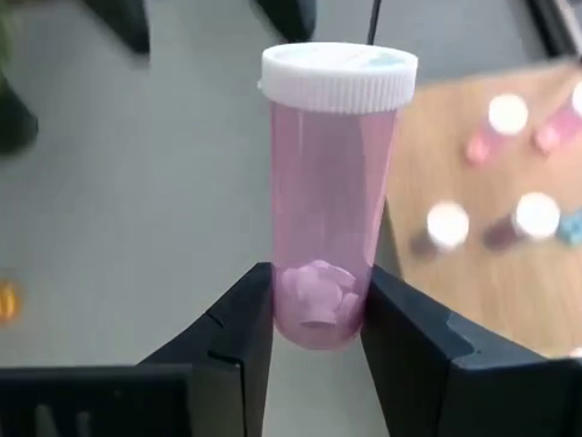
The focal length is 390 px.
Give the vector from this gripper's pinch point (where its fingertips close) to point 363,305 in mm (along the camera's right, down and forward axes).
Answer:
(8, 2, -17)

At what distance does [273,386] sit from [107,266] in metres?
0.193

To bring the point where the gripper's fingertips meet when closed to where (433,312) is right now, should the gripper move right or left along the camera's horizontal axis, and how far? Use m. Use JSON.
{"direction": "right", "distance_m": 0.018}

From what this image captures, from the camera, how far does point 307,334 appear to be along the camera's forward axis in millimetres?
90

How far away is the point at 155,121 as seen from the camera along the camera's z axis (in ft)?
1.377

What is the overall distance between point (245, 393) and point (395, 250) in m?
0.268

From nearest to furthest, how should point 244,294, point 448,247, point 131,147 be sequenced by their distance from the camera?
1. point 244,294
2. point 448,247
3. point 131,147

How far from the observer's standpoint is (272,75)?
0.065 meters

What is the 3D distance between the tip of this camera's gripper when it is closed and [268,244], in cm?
26.3

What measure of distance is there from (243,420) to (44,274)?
15.41 inches

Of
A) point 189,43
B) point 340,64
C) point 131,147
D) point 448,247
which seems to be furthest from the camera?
point 189,43

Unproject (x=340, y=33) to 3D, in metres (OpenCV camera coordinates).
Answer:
(0.054, -0.204, 0.435)

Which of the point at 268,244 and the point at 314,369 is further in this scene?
the point at 268,244

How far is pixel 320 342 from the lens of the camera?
9.2cm

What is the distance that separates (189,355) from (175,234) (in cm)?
33.4

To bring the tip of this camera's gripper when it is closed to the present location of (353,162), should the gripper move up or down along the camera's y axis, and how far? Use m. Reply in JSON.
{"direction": "up", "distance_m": 0.028}

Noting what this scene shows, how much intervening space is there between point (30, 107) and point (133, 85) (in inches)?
4.80

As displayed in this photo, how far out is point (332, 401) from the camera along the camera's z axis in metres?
0.326

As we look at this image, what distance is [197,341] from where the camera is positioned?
65mm

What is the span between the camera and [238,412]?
0.061m

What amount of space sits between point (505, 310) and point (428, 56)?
0.270 metres

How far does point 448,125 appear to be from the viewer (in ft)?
1.127

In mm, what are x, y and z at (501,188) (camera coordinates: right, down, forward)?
(171, -24, 323)

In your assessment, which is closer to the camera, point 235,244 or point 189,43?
point 235,244

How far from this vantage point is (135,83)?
1.435ft

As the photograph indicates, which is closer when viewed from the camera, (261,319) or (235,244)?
(261,319)

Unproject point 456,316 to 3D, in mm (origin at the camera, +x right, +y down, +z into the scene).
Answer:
(31, 18, 74)
